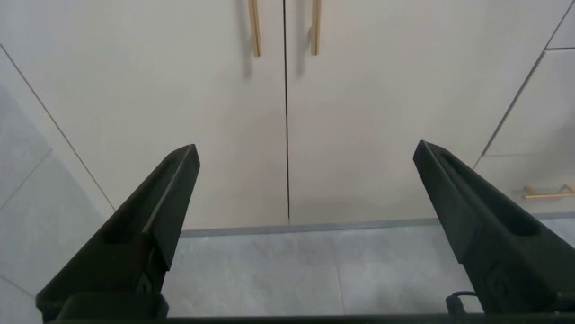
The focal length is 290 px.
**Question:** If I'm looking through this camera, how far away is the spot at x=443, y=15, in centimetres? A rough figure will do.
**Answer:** ~40 centimetres

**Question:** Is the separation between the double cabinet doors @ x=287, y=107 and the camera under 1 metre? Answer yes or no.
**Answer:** yes

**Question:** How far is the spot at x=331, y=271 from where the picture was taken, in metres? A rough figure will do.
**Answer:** ~0.75 metres

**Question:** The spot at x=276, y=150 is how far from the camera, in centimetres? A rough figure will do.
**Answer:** ~55 centimetres

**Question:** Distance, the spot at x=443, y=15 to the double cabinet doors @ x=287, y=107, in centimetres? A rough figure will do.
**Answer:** ~26 centimetres

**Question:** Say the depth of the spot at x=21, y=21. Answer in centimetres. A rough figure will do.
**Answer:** ~37 centimetres

